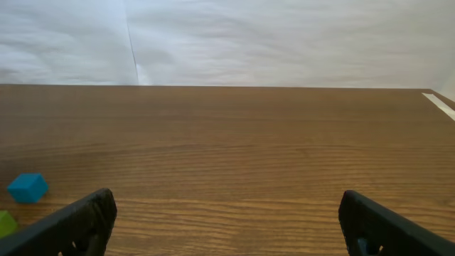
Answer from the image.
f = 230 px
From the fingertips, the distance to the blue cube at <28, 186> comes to 32.1 cm.
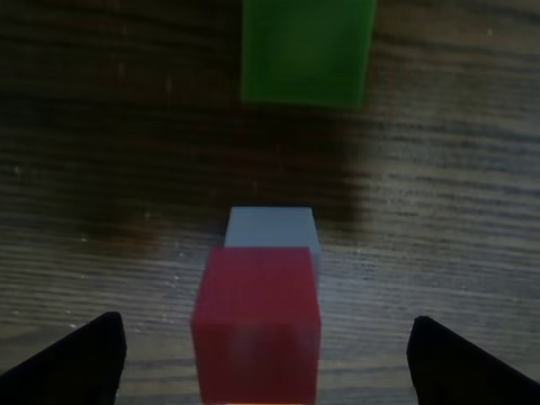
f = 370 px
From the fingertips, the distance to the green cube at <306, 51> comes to 7.1 cm.
